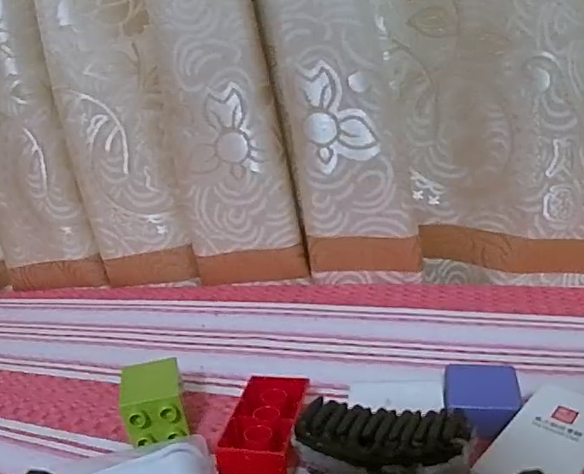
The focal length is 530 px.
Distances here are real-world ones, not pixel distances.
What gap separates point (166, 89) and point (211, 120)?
44mm

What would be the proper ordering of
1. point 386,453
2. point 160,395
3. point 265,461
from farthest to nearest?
point 160,395 > point 265,461 > point 386,453

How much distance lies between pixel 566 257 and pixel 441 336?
0.141 meters

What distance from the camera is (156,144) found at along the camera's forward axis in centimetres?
42.8

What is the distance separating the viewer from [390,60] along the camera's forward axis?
0.396 m

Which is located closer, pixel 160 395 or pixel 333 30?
pixel 160 395

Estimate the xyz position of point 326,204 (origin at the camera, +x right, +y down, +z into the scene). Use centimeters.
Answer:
(2.6, -2.5, 40.2)

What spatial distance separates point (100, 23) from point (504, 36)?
1.027 feet

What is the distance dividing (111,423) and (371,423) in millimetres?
161

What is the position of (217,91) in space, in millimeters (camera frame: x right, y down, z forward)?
(-55, -110, 379)

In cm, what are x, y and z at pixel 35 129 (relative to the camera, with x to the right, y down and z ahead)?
(-22.7, -10.4, 42.6)

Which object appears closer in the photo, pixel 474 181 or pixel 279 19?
pixel 279 19

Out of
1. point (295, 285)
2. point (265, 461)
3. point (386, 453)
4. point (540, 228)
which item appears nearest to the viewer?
point (386, 453)

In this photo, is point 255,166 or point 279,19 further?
point 255,166

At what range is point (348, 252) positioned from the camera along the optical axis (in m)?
0.416

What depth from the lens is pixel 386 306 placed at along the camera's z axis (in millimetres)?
379

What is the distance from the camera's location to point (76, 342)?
37.5cm

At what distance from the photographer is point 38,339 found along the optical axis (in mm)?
387

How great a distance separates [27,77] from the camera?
16.08 inches

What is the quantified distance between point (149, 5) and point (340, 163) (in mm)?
190

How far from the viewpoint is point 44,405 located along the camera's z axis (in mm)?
296

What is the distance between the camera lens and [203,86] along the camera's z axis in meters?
0.378

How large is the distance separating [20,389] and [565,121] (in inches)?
16.97
